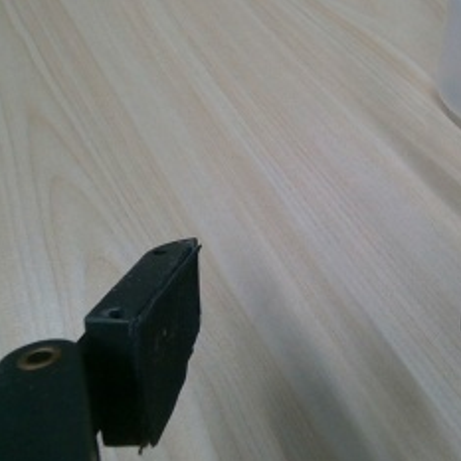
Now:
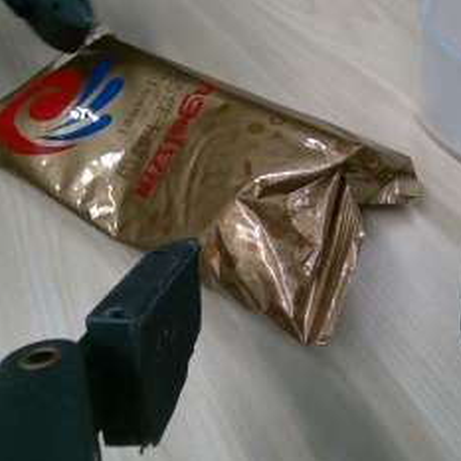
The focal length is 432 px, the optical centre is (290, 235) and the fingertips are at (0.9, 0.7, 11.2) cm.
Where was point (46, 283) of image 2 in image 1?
[34, 240]
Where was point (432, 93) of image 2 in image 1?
[453, 64]
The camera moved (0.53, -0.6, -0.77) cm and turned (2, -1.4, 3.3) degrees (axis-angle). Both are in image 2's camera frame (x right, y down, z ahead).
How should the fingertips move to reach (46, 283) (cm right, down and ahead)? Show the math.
Match in image 1: (34, 240)
Lens distortion: small
With the camera's turn undone = (34, 240) rotated by (-2, 1.4, -3.3) degrees = (49, 269)
Parallax in y = 269 - 283 = -14 px
Pixels from centre = 269 - 235 = 34 px
Depth = (focal length * move down - pixels from centre * move ahead) / parallax = (432 * (-0.6) - 34 * (-0.77)) / (-14) = (-259.2 - (-26.18)) / (-14) = -233.02 / (-14) = 16.6 cm
Right of the camera = (x - centre x) * depth / focal length = (46 - 290) * 16.6 / 432 = -9.4 cm
Down from the camera = (y - centre y) * depth / focal length = (283 - 235) * 16.6 / 432 = 1.8 cm
From the fingertips = (right, down, depth) - fingertips = (-9.4, 1.8, 16.6) - (0.9, 0.7, 11.2) = (-10.3, 1.1, 5.4) cm
Between the fingers? no
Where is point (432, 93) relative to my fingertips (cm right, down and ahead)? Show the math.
Match in image 1: (453, 64)
Lens distortion: small
With the camera's turn undone = (453, 64) rotated by (-2, 1.4, -3.3) degrees = (453, 70)
Parallax in y = 70 - 93 = -23 px
Pixels from centre = 70 - 235 = -165 px
Depth = (focal length * move down - pixels from centre * move ahead) / parallax = (432 * (-0.6) - (-165) * (-0.77)) / (-23) = (-259.2 - 127.05) / (-23) = -386.25 / (-23) = 16.8 cm
Right of the camera = (x - centre x) * depth / focal length = (432 - 290) * 16.8 / 432 = 5.5 cm
Down from the camera = (y - centre y) * depth / focal length = (93 - 235) * 16.8 / 432 = -5.5 cm
From the fingertips = (right, down, depth) - fingertips = (5.5, -5.5, 16.8) - (0.9, 0.7, 11.2) = (4.6, -6.2, 5.6) cm
Between the fingers? no
